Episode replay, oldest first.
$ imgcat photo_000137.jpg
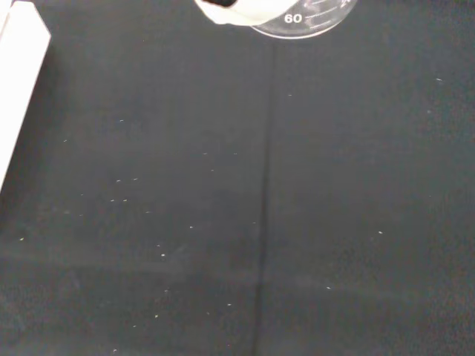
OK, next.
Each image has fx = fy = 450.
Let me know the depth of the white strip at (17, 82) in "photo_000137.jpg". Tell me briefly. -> Around 17.2 inches.
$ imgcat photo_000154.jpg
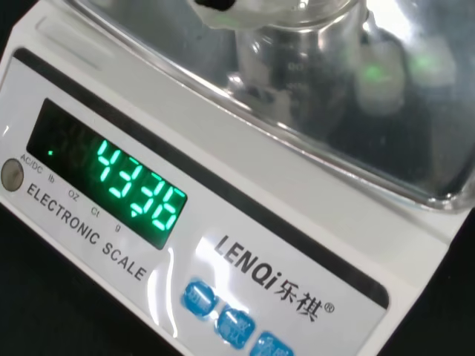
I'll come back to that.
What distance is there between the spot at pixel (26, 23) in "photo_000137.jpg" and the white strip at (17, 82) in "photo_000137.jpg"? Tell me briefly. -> Around 2.3 inches.
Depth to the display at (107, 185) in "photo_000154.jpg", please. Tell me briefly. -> I'd say 7.1 inches.
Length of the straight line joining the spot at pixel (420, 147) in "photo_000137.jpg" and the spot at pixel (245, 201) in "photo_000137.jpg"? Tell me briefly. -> Looks like 7.4 inches.
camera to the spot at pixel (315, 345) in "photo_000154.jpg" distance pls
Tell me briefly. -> Its depth is about 6.0 inches.
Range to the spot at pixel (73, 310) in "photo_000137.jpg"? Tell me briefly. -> Roughly 15.2 inches.
